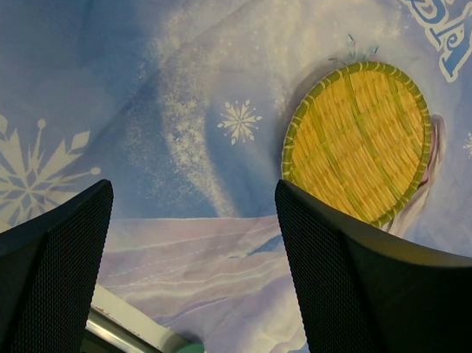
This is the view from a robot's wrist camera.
L/R of the round yellow woven plate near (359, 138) w.r.t. gripper:
right
tool tip to the round yellow woven plate along axis (centimetres):
14
